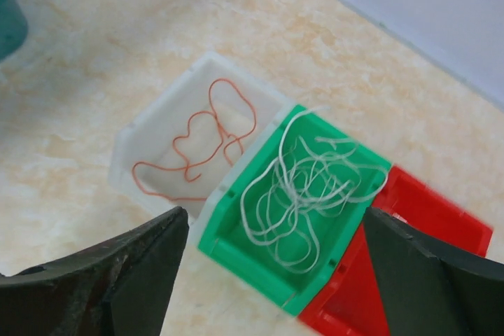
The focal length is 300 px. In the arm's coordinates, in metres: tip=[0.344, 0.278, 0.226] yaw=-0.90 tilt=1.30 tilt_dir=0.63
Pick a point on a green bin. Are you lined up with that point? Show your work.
Green bin: at (275, 210)
Where the gripper would land, going straight down: (259, 260)
Error right in the picture ≈ 0.018 m
Error up in the picture ≈ 0.061 m
Picture right, in the arm's axes = (cos(yaw), sin(yaw)) = (cos(-0.90), sin(-0.90)) = (0.622, -0.783)
Picture up, in the arm's axes = (-sin(yaw), cos(yaw)) = (0.783, 0.622)
Move = error right · picture right + error up · picture up = 0.018 · (0.622, -0.783) + 0.061 · (0.783, 0.622) = (0.059, 0.024) m
New position = tip + move = (0.344, 0.278) + (0.059, 0.024) = (0.403, 0.302) m
Distance to move = √(0.059² + 0.024²) = 0.064 m
Lined up (within 0.02 m)? 0.064 ≥ 0.02, so no
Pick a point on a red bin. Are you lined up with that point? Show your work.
Red bin: at (436, 217)
Where the gripper would land, going straight down: (259, 260)
Error right in the picture ≈ 0.177 m
Error up in the picture ≈ 0.040 m
Picture right, in the arm's axes = (cos(yaw), sin(yaw)) = (cos(-0.90), sin(-0.90)) = (0.622, -0.783)
Picture up, in the arm's axes = (-sin(yaw), cos(yaw)) = (0.783, 0.622)
Move = error right · picture right + error up · picture up = 0.177 · (0.622, -0.783) + 0.040 · (0.783, 0.622) = (0.141, -0.114) m
New position = tip + move = (0.344, 0.278) + (0.141, -0.114) = (0.485, 0.164) m
Distance to move = √(0.141² + (-0.114)²) = 0.181 m
Lined up (within 0.02 m)? 0.181 ≥ 0.02, so no
